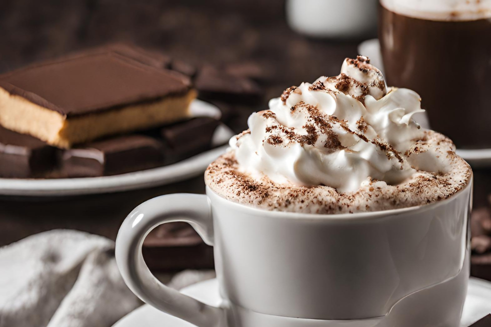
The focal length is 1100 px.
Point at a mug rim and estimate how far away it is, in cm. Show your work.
Position in the image: (338, 216)
Opposite edges: (207, 195), (472, 187)
Size in pixels = √((472 − 207)² + (195 − 187)²) = 265 px
Real size ≈ 8.3 cm
Depth = focal length × real size ÷ size in pixels = 1100 × 8.3 ÷ 265 = 34.5 cm
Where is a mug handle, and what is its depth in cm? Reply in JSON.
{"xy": [150, 282], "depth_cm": 36.6}
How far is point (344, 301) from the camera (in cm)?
35.1
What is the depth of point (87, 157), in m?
0.58
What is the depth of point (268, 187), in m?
0.35
